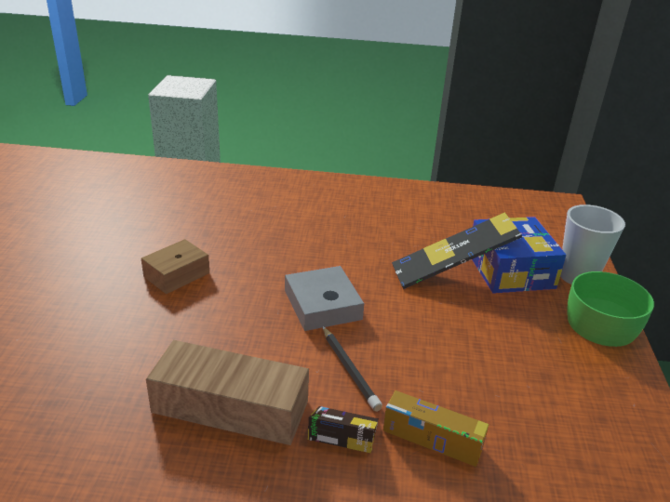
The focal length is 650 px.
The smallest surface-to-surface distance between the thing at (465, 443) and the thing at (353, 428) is 0.6 centimetres.
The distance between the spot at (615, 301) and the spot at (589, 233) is 8.7 centimetres.
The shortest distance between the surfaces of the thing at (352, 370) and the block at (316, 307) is 0.5 centimetres.
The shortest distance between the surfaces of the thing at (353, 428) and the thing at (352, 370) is 0.7 centimetres.
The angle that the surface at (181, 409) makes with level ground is 90°.
